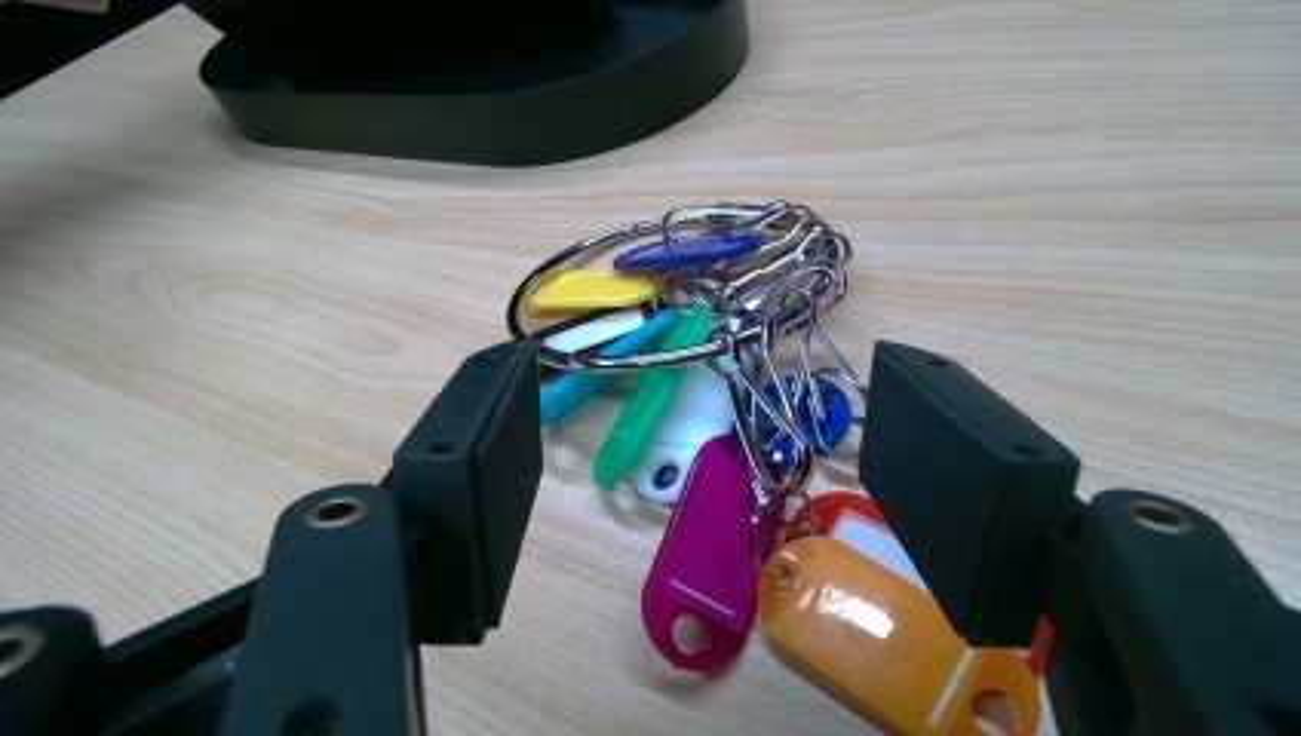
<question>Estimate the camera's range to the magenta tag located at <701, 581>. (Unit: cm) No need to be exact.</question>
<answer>roughly 12 centimeters</answer>
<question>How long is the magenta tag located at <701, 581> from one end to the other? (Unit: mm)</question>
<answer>roughly 41 millimeters</answer>
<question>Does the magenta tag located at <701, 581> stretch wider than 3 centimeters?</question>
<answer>no</answer>
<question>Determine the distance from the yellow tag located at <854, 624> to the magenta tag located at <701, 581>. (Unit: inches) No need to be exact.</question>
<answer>roughly 1 inch</answer>
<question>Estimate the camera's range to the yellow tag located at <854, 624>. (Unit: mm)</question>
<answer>roughly 112 millimeters</answer>
